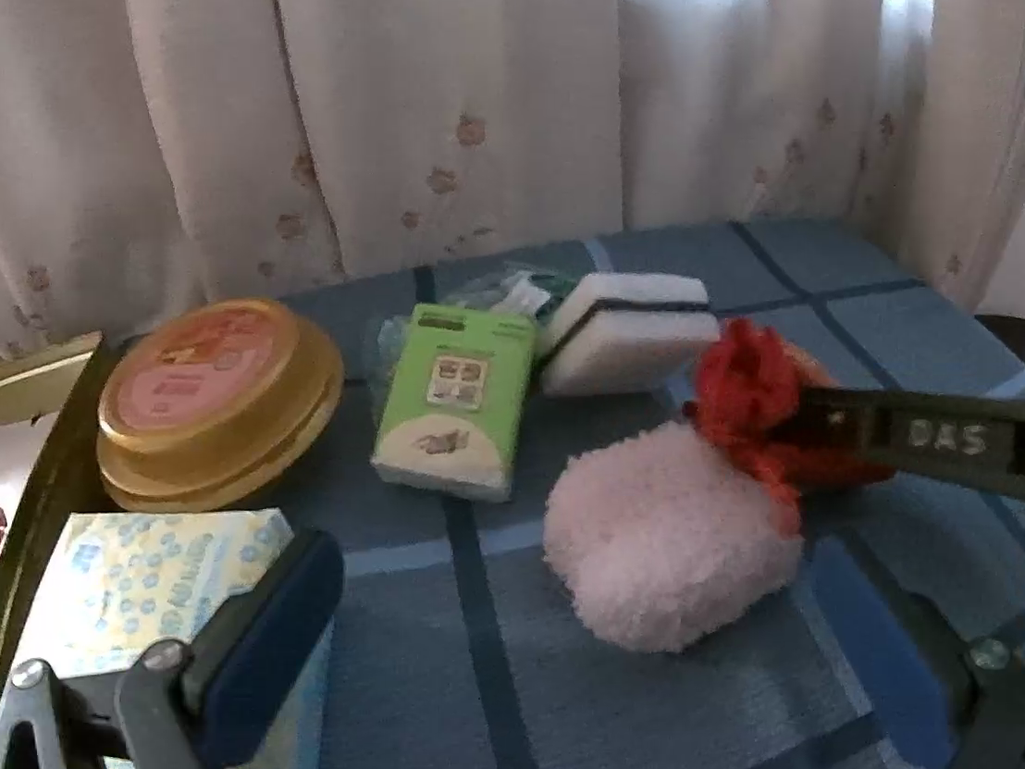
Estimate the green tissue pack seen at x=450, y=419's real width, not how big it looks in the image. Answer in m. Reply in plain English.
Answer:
A gripper closing on the green tissue pack seen at x=450, y=419 needs an opening of about 0.047m.
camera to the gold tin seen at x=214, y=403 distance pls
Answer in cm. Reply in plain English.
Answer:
From the viewpoint of this photo, the gold tin seen at x=214, y=403 is 17.0cm away.
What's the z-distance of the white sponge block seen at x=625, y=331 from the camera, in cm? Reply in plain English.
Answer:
The range from the camera to the white sponge block seen at x=625, y=331 is 19.7cm.
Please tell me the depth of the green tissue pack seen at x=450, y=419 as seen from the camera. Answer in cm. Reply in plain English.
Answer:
From where the picture was taken, the green tissue pack seen at x=450, y=419 is about 19.0cm away.
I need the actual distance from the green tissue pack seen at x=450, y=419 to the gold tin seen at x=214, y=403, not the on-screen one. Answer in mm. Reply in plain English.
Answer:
A string stretched from the green tissue pack seen at x=450, y=419 to the gold tin seen at x=214, y=403 would measure 87mm.
